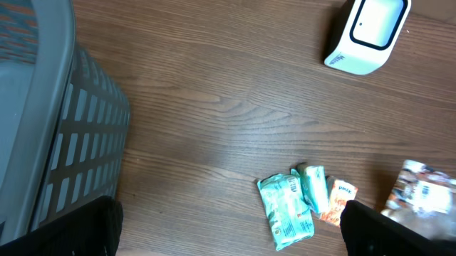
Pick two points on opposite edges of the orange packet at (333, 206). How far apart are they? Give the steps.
Actual span ≈ 7.4 cm
Edges: (327, 221), (344, 181)
Apparent span = √((344 − 327)² + (221 − 181)²) = 43 px
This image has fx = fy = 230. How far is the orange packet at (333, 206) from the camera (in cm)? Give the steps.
Depth = focal length × actual span ÷ apparent span = 230 × 7.4 ÷ 43 = 39.6 cm
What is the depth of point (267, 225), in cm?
40.9
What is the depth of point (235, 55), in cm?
41.4
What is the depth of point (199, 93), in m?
0.41
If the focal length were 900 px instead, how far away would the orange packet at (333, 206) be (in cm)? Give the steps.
Depth = focal length × actual span ÷ apparent span = 900 × 7.4 ÷ 43 = 154.9 cm
